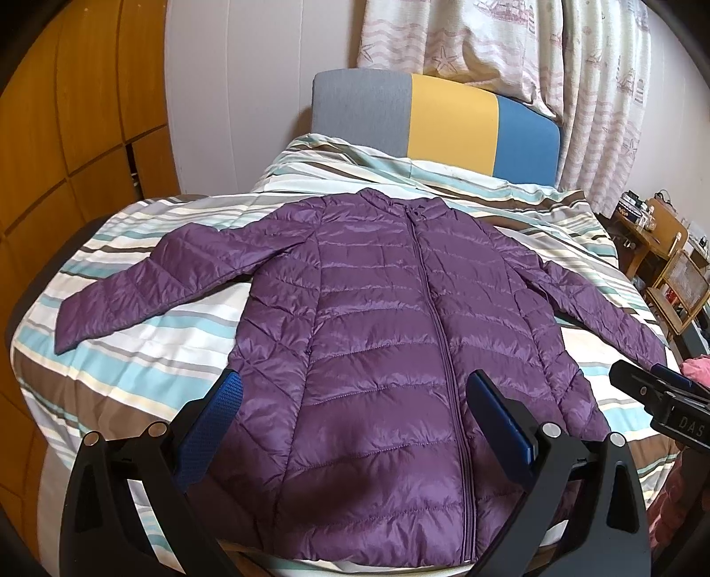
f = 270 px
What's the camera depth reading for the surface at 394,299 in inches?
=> 13.4
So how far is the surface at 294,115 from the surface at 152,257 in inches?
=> 45.1
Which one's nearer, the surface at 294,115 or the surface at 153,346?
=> surface at 153,346
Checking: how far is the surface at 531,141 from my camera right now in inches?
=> 34.2
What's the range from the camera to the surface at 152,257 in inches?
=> 14.2
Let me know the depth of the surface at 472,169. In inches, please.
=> 37.5
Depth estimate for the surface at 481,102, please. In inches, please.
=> 32.2
